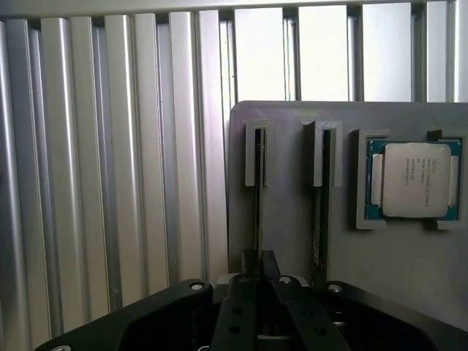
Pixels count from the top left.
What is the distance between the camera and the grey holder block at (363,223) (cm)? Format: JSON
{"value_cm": 16.5}

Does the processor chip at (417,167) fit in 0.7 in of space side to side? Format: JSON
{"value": false}

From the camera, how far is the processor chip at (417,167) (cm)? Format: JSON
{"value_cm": 16.0}

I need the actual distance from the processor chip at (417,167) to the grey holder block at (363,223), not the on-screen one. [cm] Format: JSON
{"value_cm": 4.3}

